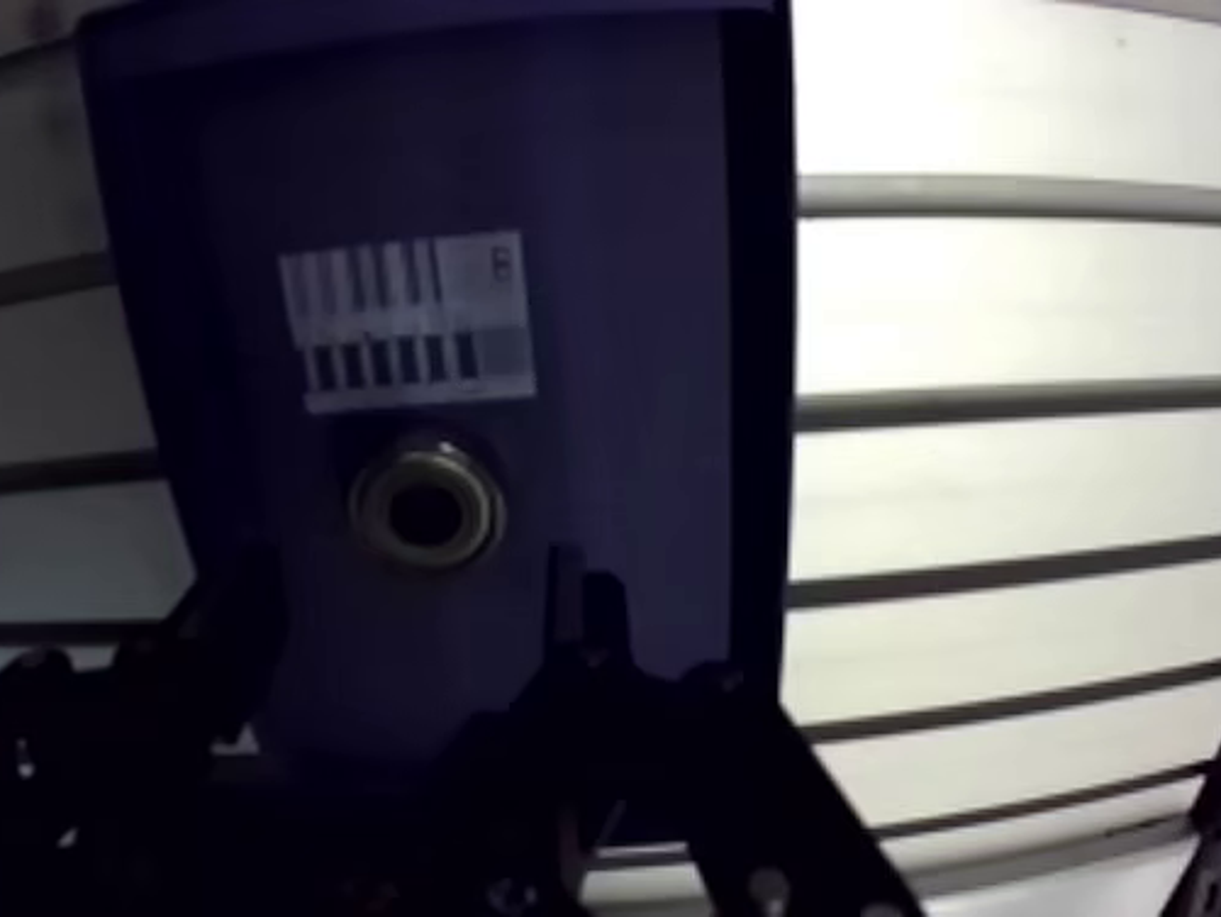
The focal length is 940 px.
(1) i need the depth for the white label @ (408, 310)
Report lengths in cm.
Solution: approximately 18.7 cm
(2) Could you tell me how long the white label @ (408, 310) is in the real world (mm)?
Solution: approximately 50 mm
